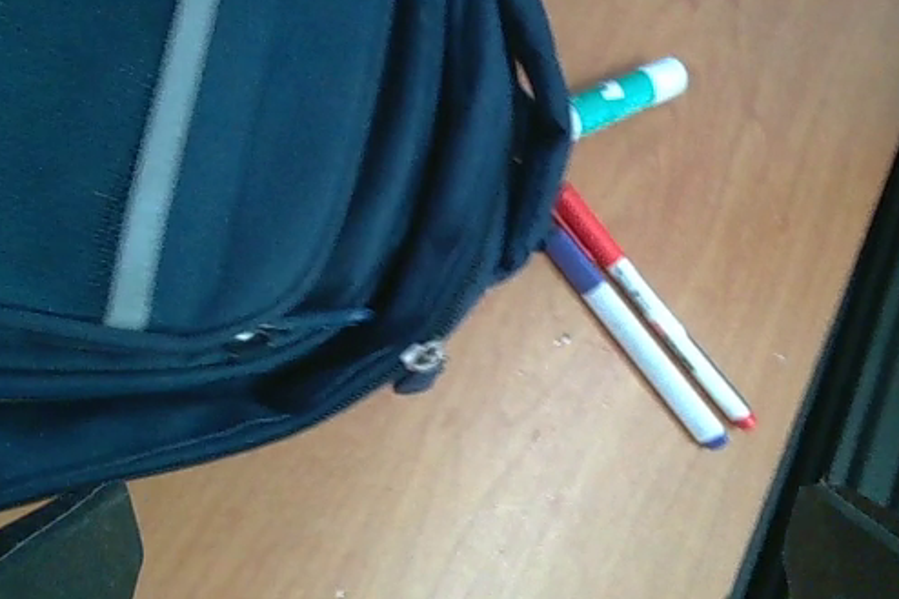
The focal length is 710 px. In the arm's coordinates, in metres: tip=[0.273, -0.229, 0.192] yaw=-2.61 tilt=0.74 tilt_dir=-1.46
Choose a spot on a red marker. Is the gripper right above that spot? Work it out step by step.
Red marker: pixel (575, 212)
Spot straight below the gripper: (290, 473)
Gap right in the picture ~ 0.117 m
Gap up in the picture ~ 0.111 m
Picture right, in the arm's axes = (cos(yaw), sin(yaw)) = (cos(-2.61), sin(-2.61)) = (-0.862, -0.507)
Picture up, in the arm's axes = (-sin(yaw), cos(yaw)) = (0.507, -0.862)
Move = gap right * picture right + gap up * picture up = 0.117 * (-0.862, -0.507) + 0.111 * (0.507, -0.862) = (-0.045, -0.155) m
Goal = tip + move = (0.273, -0.229) + (-0.045, -0.155) = (0.228, -0.384) m
Length of the move = sqrt((-0.045)**2 + (-0.155)**2) = 0.161 m
Lined up (within 0.02 m)? 0.161 >= 0.02, so no
